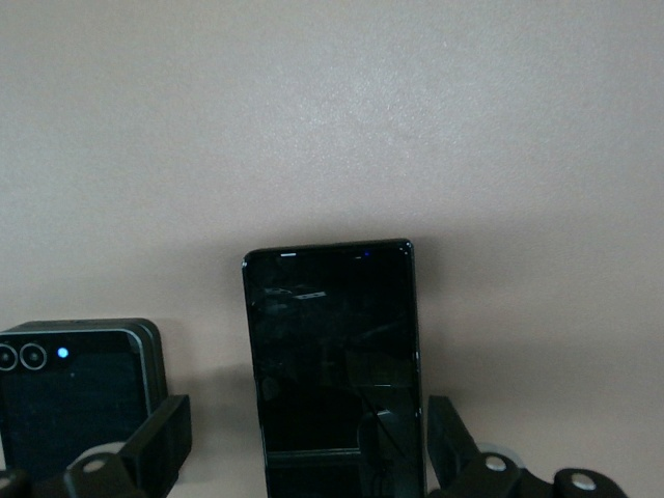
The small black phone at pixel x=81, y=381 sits 10.2 cm from the gripper's fingertips.
